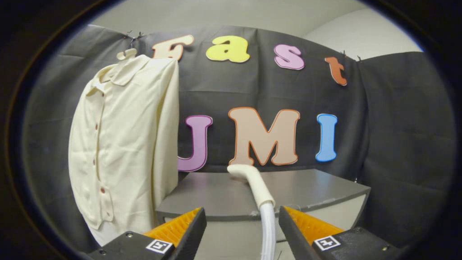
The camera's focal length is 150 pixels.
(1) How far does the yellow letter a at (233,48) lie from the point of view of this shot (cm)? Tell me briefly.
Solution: I'd say 60.6 cm.
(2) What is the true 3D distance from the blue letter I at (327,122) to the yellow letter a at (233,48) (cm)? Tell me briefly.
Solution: ~70.1 cm
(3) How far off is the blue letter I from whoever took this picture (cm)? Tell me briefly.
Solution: Its depth is about 73.9 cm.
